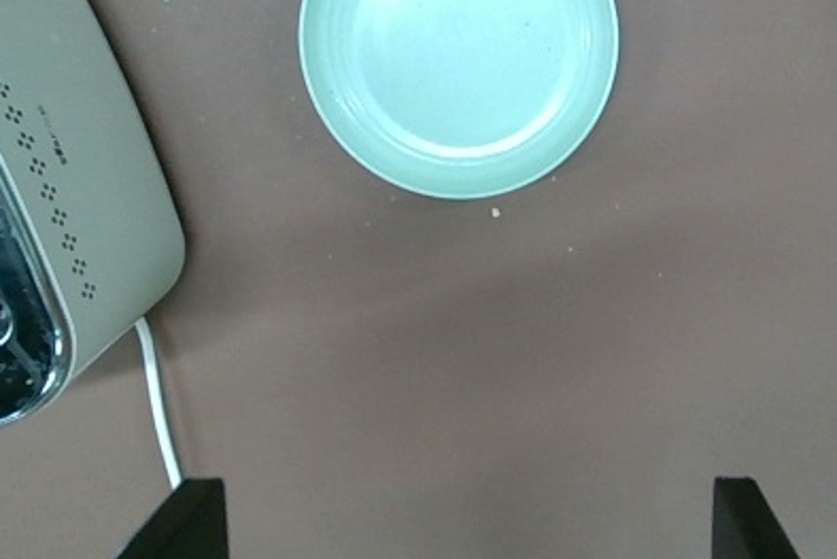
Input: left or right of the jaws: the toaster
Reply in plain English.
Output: I'd say left.
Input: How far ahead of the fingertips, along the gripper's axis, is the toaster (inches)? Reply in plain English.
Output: 8.2 inches in the pointing direction.
